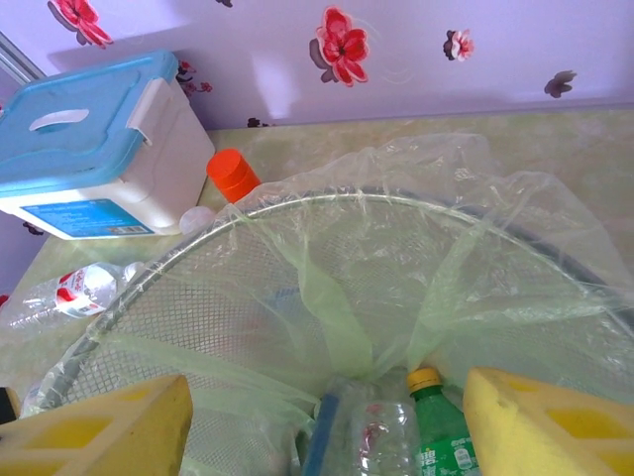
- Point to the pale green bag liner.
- (376, 247)
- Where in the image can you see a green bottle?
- (442, 441)
